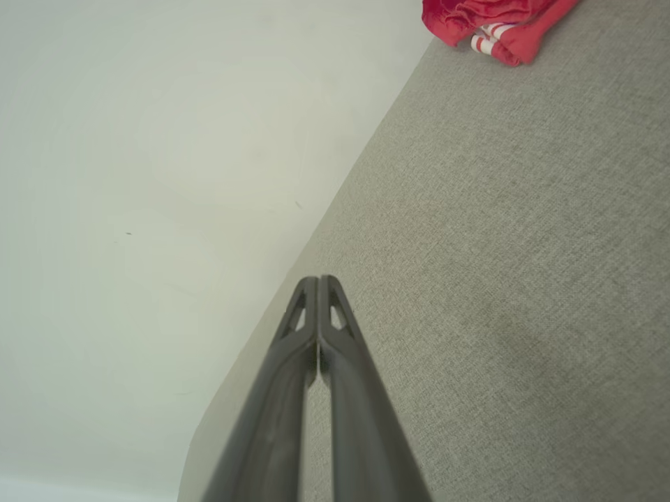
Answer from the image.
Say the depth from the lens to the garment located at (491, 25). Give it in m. about 0.237 meters
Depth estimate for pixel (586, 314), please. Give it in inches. about 5.5 inches
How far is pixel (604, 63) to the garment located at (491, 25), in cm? about 8.4 centimeters
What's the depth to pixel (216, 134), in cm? about 55.8 centimeters
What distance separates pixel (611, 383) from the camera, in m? about 0.122 meters
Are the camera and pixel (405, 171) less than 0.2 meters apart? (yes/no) no
